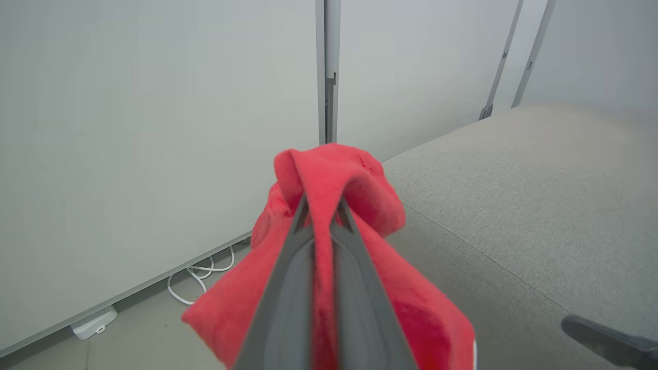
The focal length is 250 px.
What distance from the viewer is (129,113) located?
0.459 meters

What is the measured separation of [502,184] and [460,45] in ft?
2.382

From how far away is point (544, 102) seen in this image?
3.107ft

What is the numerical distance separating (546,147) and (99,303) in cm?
113.5

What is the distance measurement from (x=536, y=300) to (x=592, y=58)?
1.155 meters

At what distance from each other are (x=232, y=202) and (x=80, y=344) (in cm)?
49.0

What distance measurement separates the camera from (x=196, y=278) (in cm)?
71.3

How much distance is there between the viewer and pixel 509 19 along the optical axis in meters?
1.039

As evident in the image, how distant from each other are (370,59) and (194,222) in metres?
0.677

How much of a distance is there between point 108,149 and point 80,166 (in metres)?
0.055

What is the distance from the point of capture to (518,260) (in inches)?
13.72

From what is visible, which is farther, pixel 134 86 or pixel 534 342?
pixel 134 86

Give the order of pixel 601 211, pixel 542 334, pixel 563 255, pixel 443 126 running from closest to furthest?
pixel 542 334 → pixel 563 255 → pixel 601 211 → pixel 443 126

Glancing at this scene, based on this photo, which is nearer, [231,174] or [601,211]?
[601,211]

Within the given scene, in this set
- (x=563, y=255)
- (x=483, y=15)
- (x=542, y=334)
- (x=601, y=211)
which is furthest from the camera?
(x=483, y=15)

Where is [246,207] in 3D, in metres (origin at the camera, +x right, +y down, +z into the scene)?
(-0.240, 0.085, 0.722)

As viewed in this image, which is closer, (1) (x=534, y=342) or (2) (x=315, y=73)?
(1) (x=534, y=342)

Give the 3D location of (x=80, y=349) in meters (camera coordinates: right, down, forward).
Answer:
(-0.594, 0.410, 0.550)

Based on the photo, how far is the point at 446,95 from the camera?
104.7 centimetres

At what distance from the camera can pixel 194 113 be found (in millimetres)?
529

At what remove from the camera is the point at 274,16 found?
54.3 centimetres

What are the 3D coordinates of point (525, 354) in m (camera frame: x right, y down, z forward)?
(0.266, 0.240, 0.324)

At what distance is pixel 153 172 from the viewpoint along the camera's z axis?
20.91 inches
